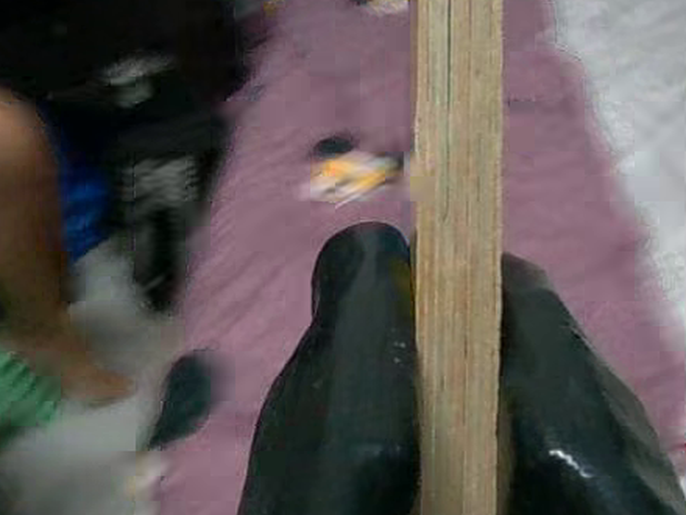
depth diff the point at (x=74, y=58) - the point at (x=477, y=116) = 934 mm
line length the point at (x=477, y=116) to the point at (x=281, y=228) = 580 mm
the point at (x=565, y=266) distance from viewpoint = 506 mm
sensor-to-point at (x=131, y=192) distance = 1049 mm
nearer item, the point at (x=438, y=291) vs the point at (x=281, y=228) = the point at (x=438, y=291)
